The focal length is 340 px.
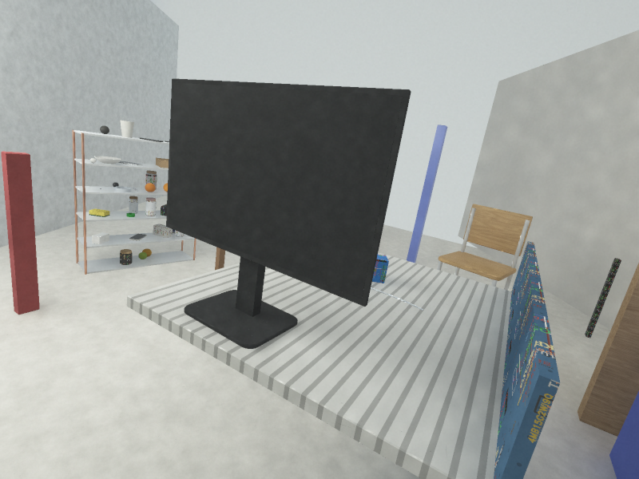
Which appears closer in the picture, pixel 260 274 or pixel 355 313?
pixel 260 274

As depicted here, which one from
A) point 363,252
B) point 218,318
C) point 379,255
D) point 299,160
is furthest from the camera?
point 379,255

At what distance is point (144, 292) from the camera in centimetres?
82.8

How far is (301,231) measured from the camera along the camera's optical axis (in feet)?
2.148

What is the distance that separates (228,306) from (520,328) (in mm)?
624

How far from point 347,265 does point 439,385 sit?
29.6cm

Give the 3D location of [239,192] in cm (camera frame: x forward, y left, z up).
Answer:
(73.0, 17.1, 10.0)

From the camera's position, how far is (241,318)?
75.8 centimetres

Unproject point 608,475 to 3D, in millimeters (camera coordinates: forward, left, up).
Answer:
(1375, -1160, -949)

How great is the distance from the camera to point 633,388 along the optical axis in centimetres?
154.5

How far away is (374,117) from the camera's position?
546 millimetres

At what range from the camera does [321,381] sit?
61.1 cm

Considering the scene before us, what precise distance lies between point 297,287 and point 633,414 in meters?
1.499

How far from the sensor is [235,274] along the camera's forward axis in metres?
1.023

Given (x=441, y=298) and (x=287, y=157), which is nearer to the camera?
(x=287, y=157)

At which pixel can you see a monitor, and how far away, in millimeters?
(282, 188), 666 millimeters

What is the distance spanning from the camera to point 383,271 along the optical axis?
3.702ft

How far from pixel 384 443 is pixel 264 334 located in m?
0.311
